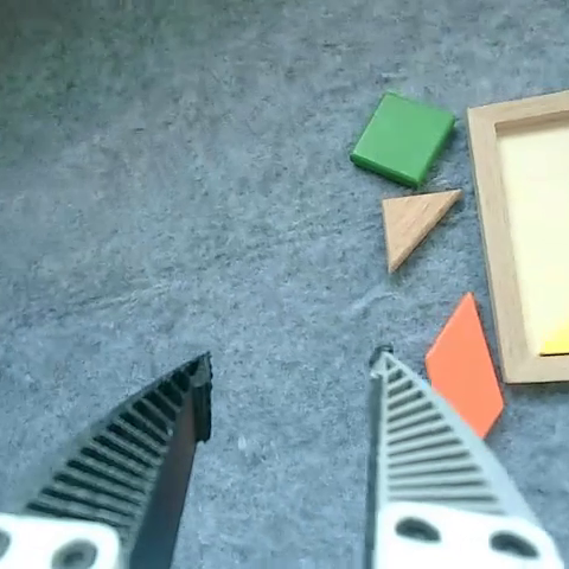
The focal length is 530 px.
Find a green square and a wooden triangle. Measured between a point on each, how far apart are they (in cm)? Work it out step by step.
Green square: pixel (406, 133), depth ≈ 24.5 cm
Wooden triangle: pixel (411, 216), depth ≈ 23.7 cm
Difference across the image ≈ 3.9 cm
Depth difference = 24.5 − 23.7 = 0.8 cm
Total distance = √(difference across the image² + depth difference²) = √(3.9² + 0.8²) = 4.0 cm
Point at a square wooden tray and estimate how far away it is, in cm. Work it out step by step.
Pixel: (545, 153)
Edge pixels: (544, 95), (560, 379)
Size in the image = √((560 − 544)² + (379 − 95)²) = 284 px
Real size ≈ 12.0 cm
Depth = focal length × real size ÷ size in the image = 530 × 12.0 ÷ 284 = 22.4 cm
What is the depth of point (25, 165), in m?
0.32
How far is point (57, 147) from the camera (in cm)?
31.7
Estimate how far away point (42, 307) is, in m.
0.30
